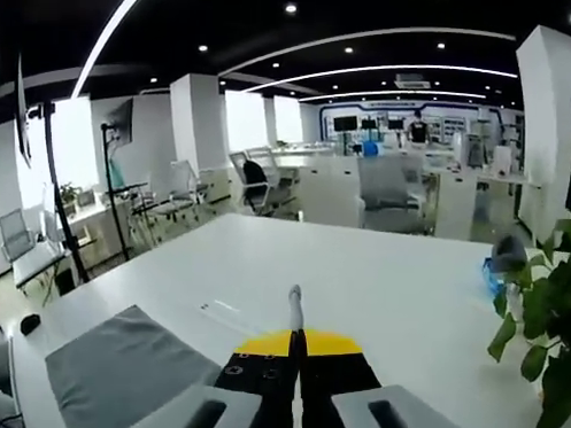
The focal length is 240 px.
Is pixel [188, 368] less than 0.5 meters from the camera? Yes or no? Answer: Yes
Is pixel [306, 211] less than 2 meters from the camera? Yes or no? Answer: No
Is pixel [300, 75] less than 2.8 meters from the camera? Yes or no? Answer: No
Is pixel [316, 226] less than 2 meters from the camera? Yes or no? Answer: Yes
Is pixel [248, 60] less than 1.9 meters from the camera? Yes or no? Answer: No
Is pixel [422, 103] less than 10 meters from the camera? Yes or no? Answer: Yes
